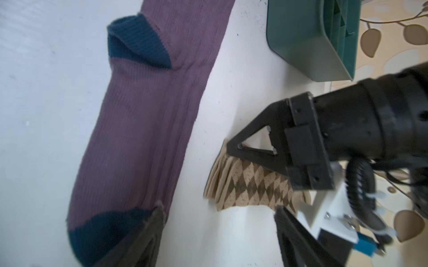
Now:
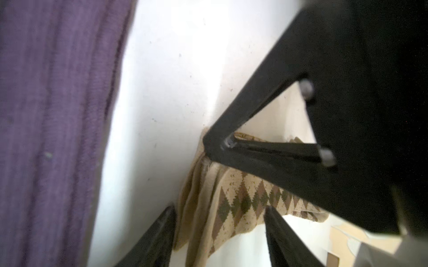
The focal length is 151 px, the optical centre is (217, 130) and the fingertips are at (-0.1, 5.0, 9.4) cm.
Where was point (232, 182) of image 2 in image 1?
[237, 171]
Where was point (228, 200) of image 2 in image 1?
[233, 181]
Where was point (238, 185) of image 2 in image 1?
[239, 174]
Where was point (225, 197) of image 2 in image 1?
[232, 179]
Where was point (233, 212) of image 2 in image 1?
[236, 189]
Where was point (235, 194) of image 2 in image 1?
[237, 179]
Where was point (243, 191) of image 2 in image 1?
[242, 178]
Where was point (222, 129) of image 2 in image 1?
[236, 141]
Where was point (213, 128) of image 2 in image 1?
[231, 140]
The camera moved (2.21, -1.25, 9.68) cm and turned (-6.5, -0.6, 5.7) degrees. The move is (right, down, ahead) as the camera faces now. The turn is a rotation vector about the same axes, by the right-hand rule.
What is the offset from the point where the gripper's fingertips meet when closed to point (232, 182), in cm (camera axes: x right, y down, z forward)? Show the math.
Match in image 1: (237, 171)
Lens distortion: small
Corrected for the turn = (237, 171) rotated by (6.5, 0.6, -5.7) degrees = (241, 151)
Parallax in y = 151 − 182 = -31 px
Pixels from centre = 151 − 130 = 21 px
Depth = (focal length × move down − pixels from centre × move ahead) ÷ parallax = (151 × (-1.25) − 21 × 9.68) ÷ (-31) = (-188.75 − 203.28) ÷ (-31) = -392.03 ÷ (-31) = 12.6 cm
Right of the camera ≈ 1.2 cm
Down from the camera ≈ 4.1 cm
Offset = (right, down, depth) − fingertips = (1.2, 4.1, 12.6) − (-0.1, 5.0, 9.4) = (1.3, -0.9, 3.2) cm
Between the fingers? no
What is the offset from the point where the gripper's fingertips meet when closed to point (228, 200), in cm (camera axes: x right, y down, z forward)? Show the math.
Match in image 1: (233, 181)
Lens distortion: small
Corrected for the turn = (233, 181) rotated by (6.5, 0.6, -5.7) degrees = (238, 161)
Parallax in y = 161 − 200 = -39 px
Pixels from centre = 161 − 130 = 31 px
Depth = (focal length × move down − pixels from centre × move ahead) ÷ parallax = (151 × (-1.25) − 31 × 9.68) ÷ (-39) = (-188.75 − 300.08) ÷ (-39) = -488.83 ÷ (-39) = 12.5 cm
Right of the camera ≈ 0.9 cm
Down from the camera ≈ 5.5 cm
Offset = (right, down, depth) − fingertips = (0.9, 5.5, 12.5) − (-0.1, 5.0, 9.4) = (1.0, 0.5, 3.1) cm
Between the fingers? no
